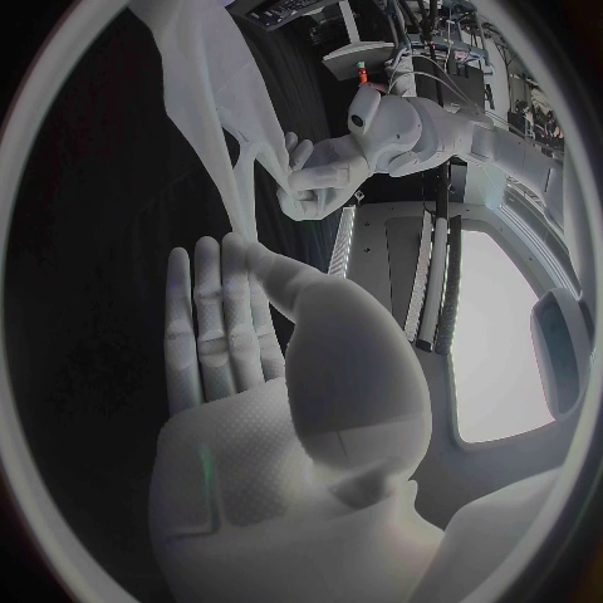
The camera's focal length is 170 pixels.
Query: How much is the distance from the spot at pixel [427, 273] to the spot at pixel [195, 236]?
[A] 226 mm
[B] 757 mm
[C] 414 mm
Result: [B]
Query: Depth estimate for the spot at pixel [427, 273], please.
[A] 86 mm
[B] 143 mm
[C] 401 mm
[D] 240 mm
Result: [C]
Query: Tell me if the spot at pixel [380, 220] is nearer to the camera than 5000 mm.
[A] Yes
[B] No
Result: [A]
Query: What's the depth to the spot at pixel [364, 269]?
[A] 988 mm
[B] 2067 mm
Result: [B]
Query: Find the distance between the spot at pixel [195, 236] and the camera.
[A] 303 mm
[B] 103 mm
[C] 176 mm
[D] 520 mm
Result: [D]
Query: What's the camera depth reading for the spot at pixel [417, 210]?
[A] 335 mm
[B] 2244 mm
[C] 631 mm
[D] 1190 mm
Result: [B]
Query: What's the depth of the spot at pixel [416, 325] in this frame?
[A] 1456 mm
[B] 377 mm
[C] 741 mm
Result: [B]
